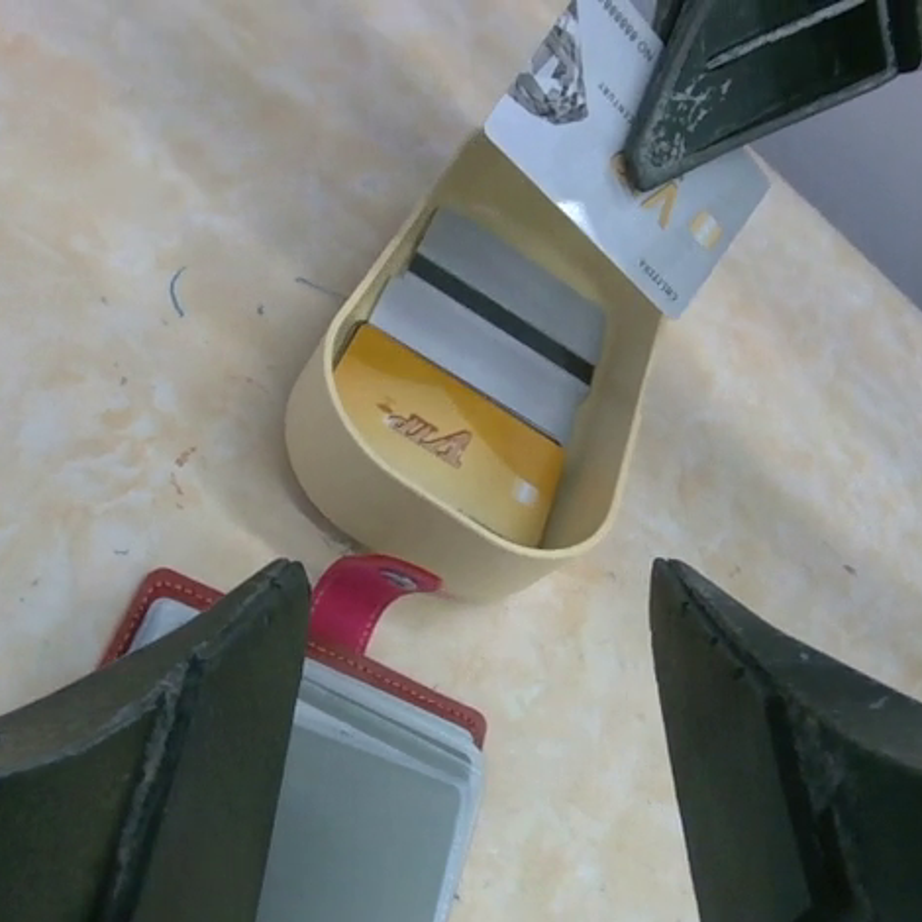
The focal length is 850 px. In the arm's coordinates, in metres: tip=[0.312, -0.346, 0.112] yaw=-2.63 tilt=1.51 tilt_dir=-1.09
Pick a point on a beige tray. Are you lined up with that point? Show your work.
Beige tray: pixel (307, 422)
Going straight down, the gripper lands at: (326, 724)
Error right in the image ≈ -0.019 m
Error up in the image ≈ 0.079 m
Image right, in the arm's axes = (cos(yaw), sin(yaw)) = (cos(-2.63), sin(-2.63)) = (-0.872, -0.490)
Image up, in the arm's axes = (-sin(yaw), cos(yaw)) = (0.490, -0.872)
Move = error right × image right + error up × image up = -0.019 × (-0.872, -0.490) + 0.079 × (0.490, -0.872) = (0.055, -0.060) m
New position = tip + move = (0.312, -0.346) + (0.055, -0.060) = (0.367, -0.406) m
Length of the move = √(0.055² + (-0.060)²) = 0.081 m
Lined up (within 0.02 m)? 0.081 ≥ 0.02, so no
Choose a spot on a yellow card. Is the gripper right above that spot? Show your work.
Yellow card: pixel (454, 436)
Going straight down, the gripper lands at: (326, 724)
Error right in the image ≈ 0.034 m
Error up in the image ≈ 0.104 m
Image right, in the arm's axes = (cos(yaw), sin(yaw)) = (cos(-2.63), sin(-2.63)) = (-0.872, -0.490)
Image up, in the arm's axes = (-sin(yaw), cos(yaw)) = (0.490, -0.872)
Move = error right × image right + error up × image up = 0.034 × (-0.872, -0.490) + 0.104 × (0.490, -0.872) = (0.021, -0.107) m
New position = tip + move = (0.312, -0.346) + (0.021, -0.107) = (0.333, -0.453) m
Length of the move = √(0.021² + (-0.107)²) = 0.109 m
Lined up (within 0.02 m)? 0.109 ≥ 0.02, so no
